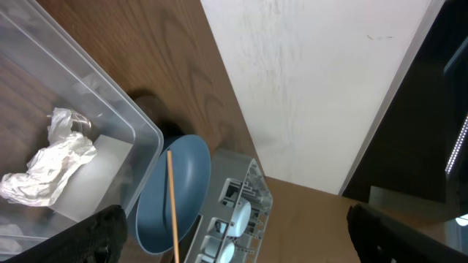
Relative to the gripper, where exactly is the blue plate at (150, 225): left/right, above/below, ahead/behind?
left: 14.7 centimetres, down: 25.2 centimetres, forward: 22.4 centimetres
